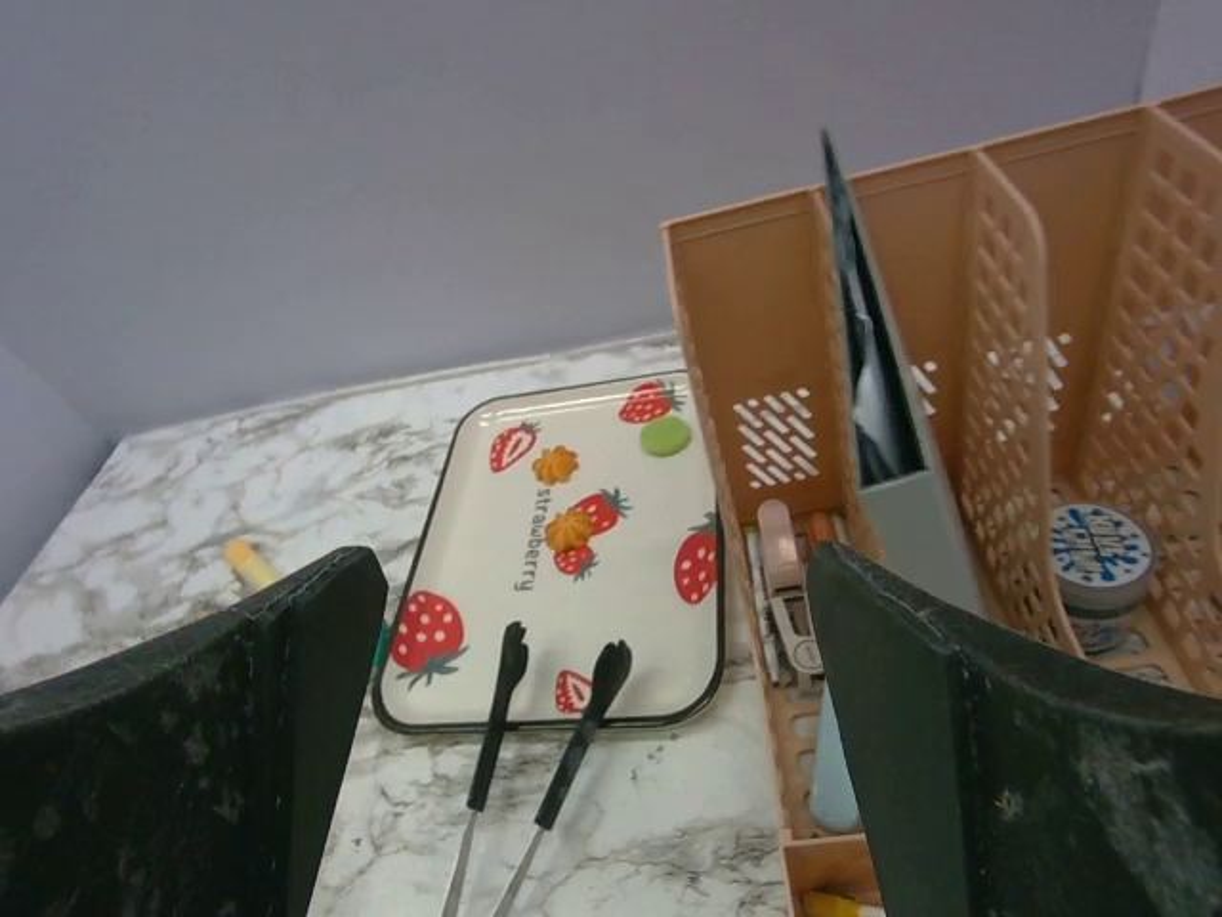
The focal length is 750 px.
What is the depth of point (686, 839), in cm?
44.6
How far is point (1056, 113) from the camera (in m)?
0.623
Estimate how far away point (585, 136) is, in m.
0.664
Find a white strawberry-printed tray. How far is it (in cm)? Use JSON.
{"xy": [569, 526], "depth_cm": 62.6}
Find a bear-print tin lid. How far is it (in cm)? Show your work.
Pixel: (1100, 545)
Endpoints: (1103, 507), (1103, 616)
Size in the image = 616 − 507 = 109 px
True size ≈ 6.4 cm
Depth = focal length × true size / size in the image = 750 × 6.4 / 109 = 44.0 cm
